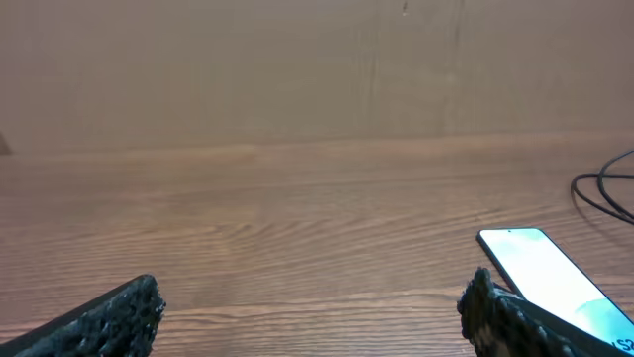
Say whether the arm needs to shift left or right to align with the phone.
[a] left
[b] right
[b]
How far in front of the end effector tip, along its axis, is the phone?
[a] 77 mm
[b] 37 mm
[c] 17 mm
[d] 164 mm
[d]
